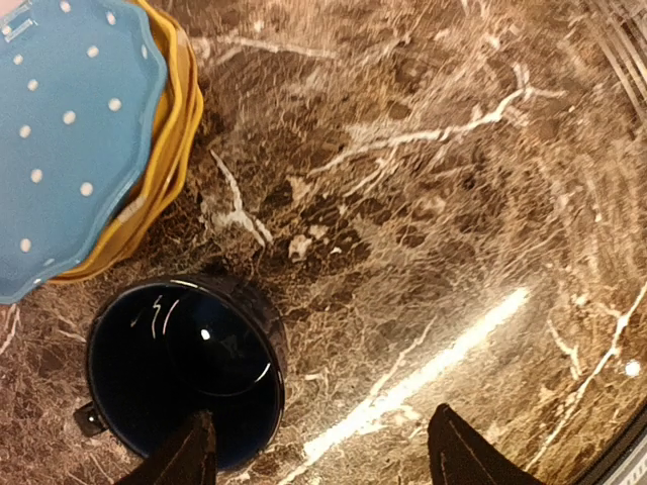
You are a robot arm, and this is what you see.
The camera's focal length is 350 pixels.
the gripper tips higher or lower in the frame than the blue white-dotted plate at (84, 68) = Lower
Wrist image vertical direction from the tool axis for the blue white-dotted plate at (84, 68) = Up
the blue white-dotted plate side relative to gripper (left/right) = Left
